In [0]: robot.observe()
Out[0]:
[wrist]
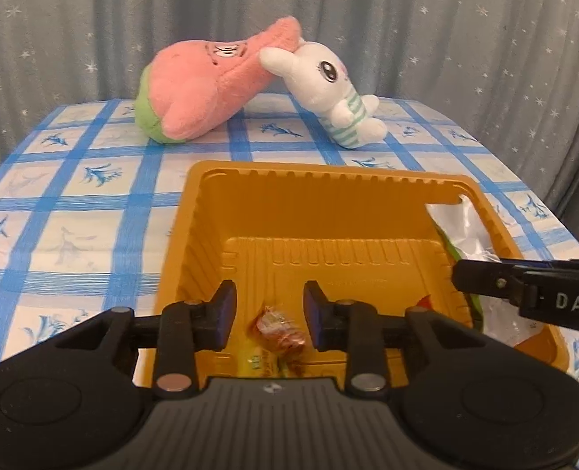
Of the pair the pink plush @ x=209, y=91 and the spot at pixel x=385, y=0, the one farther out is the spot at pixel x=385, y=0.
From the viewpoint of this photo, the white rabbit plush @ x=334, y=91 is 375 millimetres away.
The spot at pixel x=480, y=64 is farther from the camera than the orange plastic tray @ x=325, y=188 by 372 millimetres.
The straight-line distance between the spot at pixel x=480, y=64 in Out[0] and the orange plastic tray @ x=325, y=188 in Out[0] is 699 millimetres.
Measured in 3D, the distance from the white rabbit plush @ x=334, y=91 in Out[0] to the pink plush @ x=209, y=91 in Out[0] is 150 millimetres.
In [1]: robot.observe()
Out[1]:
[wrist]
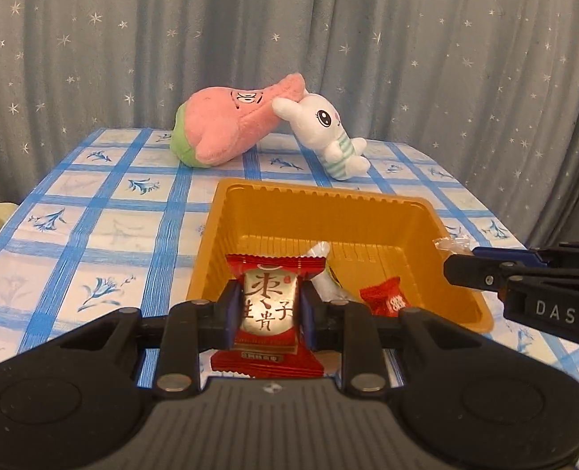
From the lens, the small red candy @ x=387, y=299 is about 319 millimetres away.
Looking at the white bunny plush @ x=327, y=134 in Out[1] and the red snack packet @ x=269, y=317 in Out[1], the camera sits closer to the red snack packet.
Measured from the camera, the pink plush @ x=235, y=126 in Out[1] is 491 millimetres away.
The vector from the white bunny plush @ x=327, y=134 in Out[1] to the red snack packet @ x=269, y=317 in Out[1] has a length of 423 millimetres.
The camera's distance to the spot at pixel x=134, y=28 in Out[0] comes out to 482 millimetres.
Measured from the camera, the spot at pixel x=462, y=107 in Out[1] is 800 millimetres away.
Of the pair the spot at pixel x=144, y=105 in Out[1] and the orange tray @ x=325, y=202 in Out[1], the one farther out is the spot at pixel x=144, y=105 in Out[1].
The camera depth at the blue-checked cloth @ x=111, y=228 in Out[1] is 381 millimetres.
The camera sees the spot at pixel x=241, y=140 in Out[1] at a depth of 516 millimetres.
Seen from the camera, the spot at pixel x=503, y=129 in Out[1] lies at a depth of 929 millimetres.
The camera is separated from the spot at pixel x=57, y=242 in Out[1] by 338 millimetres.
